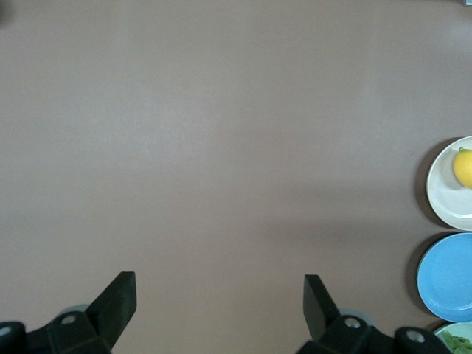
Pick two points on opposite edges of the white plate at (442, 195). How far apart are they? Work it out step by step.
True size: about 16.4 cm
Edges: (449, 145), (449, 223)
Size in pixels = 223 - 145 = 78 px
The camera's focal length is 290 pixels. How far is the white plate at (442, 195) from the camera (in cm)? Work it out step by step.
Depth = focal length * true size / size in pixels = 290 * 16.4 / 78 = 61.0 cm
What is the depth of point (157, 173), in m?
0.60
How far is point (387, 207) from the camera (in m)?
0.60
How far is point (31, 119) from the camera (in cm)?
59.1
